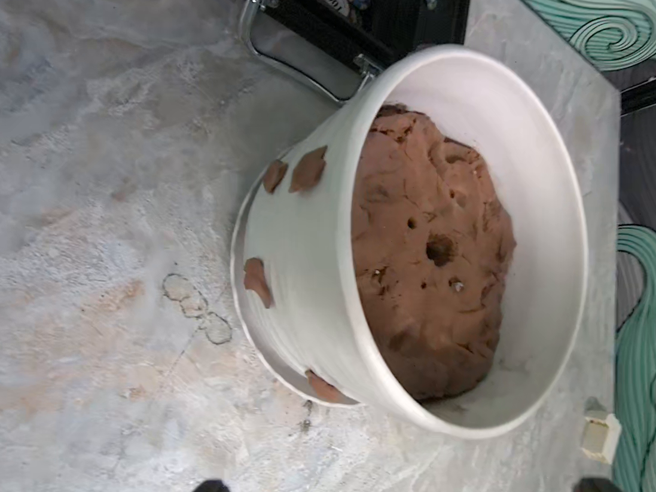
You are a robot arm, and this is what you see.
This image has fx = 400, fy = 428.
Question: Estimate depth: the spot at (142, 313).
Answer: 29.6 centimeters

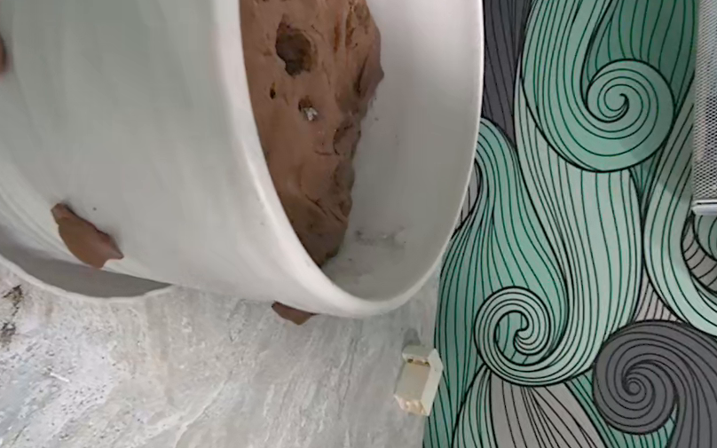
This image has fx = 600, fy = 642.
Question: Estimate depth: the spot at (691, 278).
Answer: 69.4 centimeters

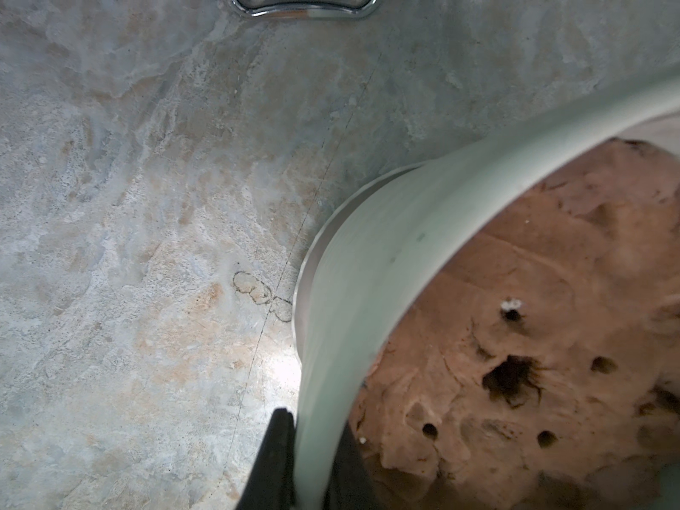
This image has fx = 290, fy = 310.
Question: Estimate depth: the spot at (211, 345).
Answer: 23.1 centimeters

